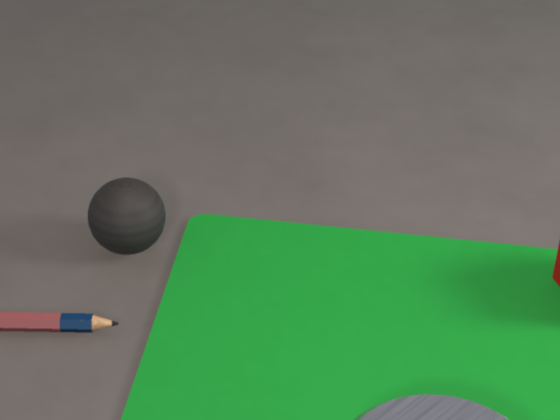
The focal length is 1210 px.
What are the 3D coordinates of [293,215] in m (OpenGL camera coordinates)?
(0.007, -0.003, -0.663)

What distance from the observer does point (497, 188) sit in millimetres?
691

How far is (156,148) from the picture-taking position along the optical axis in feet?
2.345

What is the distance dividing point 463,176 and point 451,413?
0.787 ft

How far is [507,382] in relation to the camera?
554mm

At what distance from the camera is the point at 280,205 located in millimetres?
670

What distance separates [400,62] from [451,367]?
0.307m

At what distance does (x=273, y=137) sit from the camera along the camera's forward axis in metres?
0.730

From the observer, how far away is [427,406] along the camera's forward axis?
0.490m

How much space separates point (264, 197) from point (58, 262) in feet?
0.404

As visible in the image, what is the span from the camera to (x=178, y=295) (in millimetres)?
599

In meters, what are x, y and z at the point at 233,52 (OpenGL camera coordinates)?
(-0.031, 0.107, -0.819)

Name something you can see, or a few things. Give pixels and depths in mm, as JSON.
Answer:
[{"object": "ball", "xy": [126, 215], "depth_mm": 603}, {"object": "pencil", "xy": [20, 321], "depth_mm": 572}]

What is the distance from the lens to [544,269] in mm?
625
